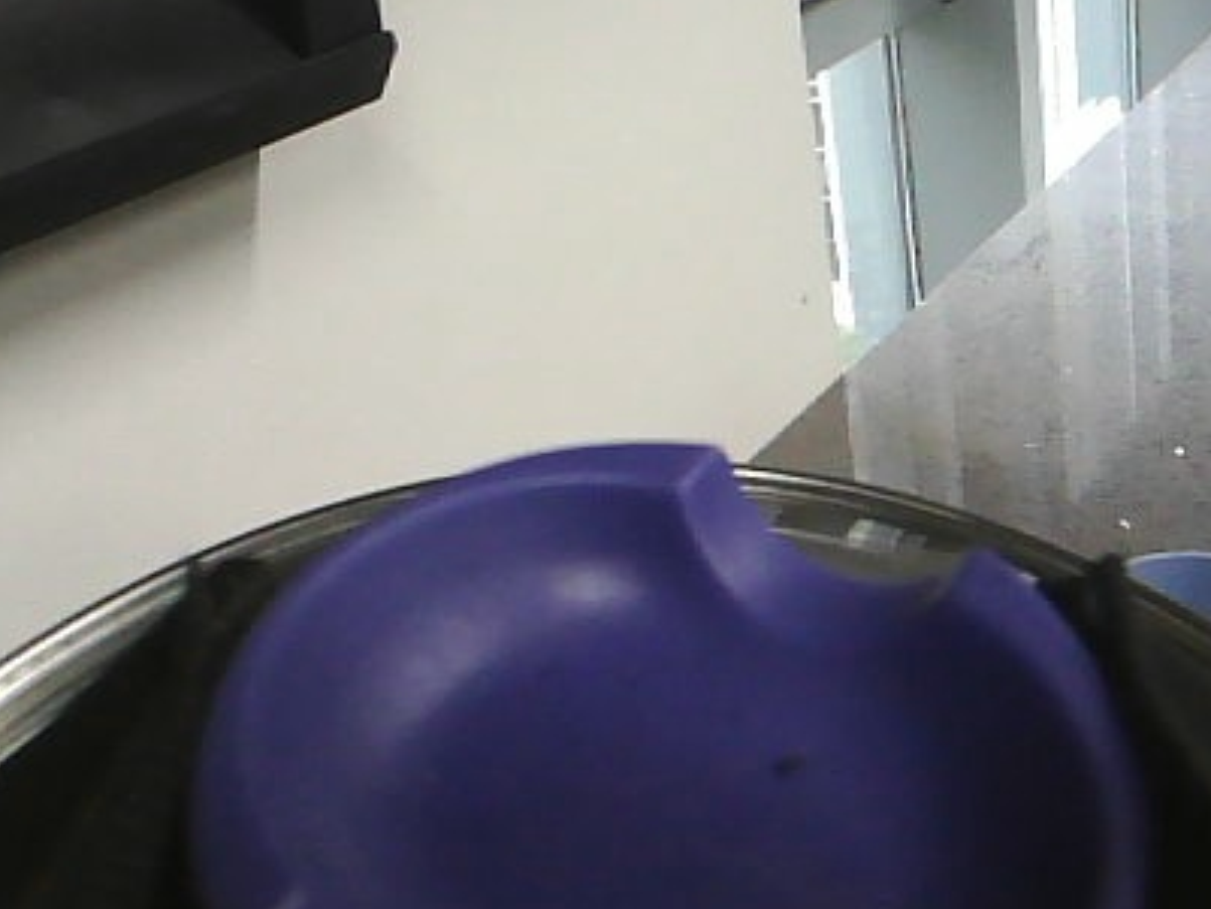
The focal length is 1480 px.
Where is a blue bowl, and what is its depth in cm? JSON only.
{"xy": [572, 762], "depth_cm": 8.7}
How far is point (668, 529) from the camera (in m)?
0.10
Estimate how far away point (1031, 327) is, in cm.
94.7
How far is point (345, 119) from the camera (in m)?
0.58
